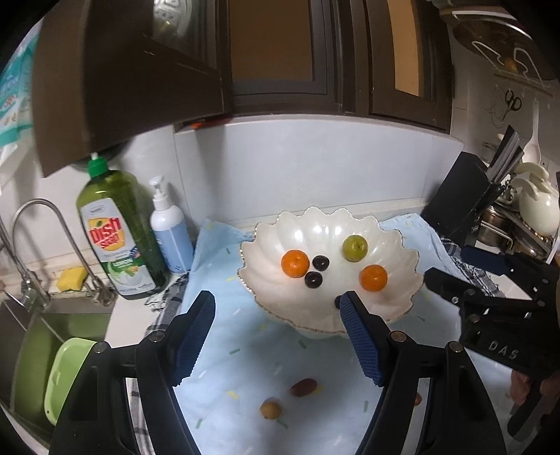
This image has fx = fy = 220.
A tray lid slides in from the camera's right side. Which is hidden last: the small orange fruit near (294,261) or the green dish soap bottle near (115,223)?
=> the green dish soap bottle
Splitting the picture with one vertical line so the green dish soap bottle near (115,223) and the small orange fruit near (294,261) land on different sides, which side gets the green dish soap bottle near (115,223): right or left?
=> left
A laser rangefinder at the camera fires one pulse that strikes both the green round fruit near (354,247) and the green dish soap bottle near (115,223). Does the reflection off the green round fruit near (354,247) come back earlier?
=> no
